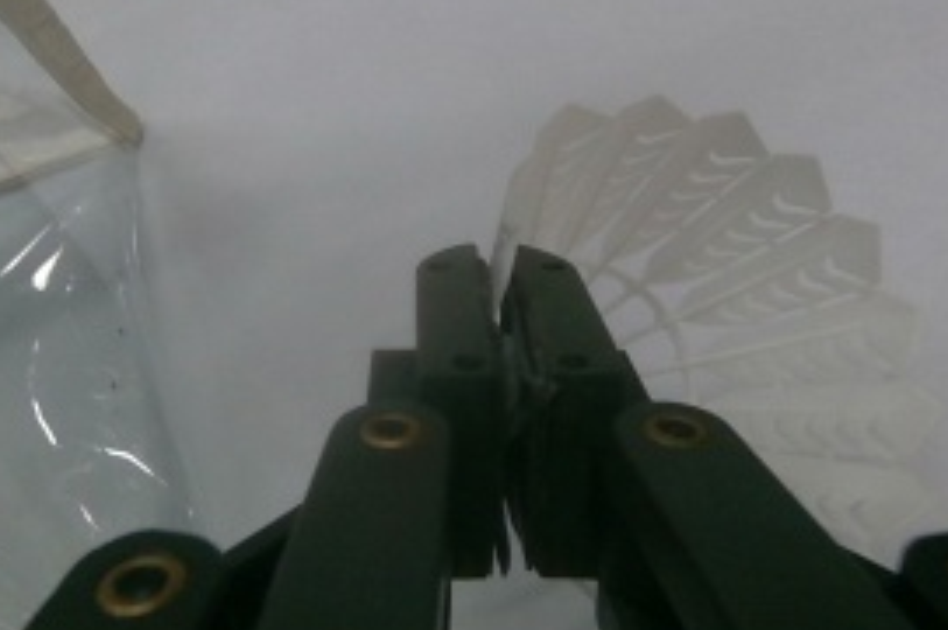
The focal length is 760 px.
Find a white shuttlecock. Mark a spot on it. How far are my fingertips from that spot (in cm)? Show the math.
Where the fingertips would meet: at (482, 313), depth ≈ 11.4 cm
White shuttlecock: at (708, 239), depth ≈ 17.2 cm
Ahead = object depth − fingertip depth = 17.2 − 11.4 = 5.8 cm
Right of the fingertips ≈ 5.6 cm
Down from the fingertips ≈ -1.3 cm
Straight-line distance = √(ahead² + right² + down²) = √(5.8² + 5.6² + (-1.3)²) = 8.2 cm
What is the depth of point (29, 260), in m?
0.210
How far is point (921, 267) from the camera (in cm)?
16.7
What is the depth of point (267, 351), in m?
0.183
